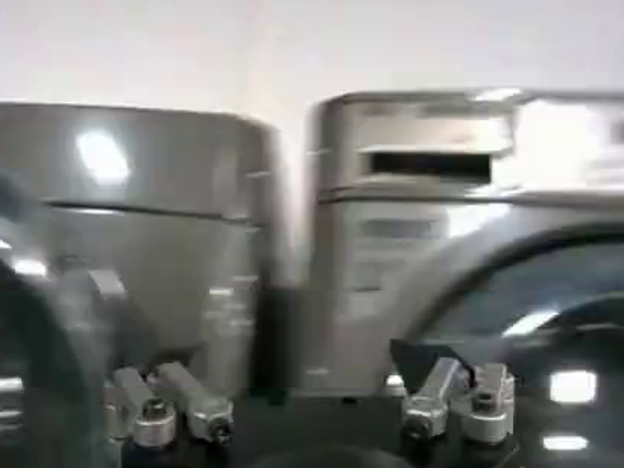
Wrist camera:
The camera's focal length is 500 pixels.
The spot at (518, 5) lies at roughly 143 cm from the camera.
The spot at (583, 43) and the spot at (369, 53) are 58 cm apart.
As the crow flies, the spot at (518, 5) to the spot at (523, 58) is 18 cm.
